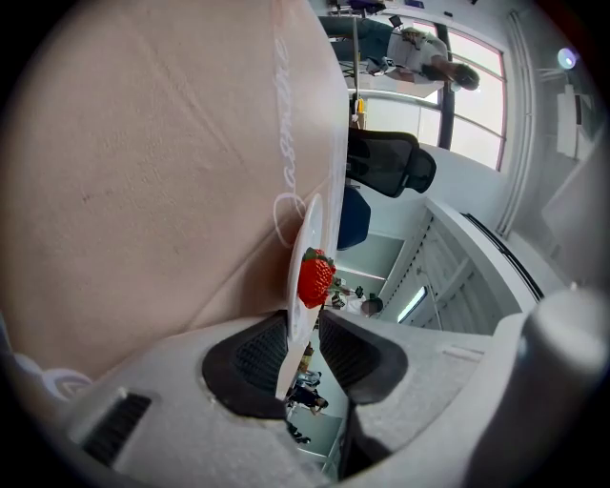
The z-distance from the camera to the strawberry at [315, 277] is 0.123 metres.
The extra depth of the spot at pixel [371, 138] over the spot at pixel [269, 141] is 0.585 metres.
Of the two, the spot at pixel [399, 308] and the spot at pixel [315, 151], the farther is the spot at pixel [399, 308].
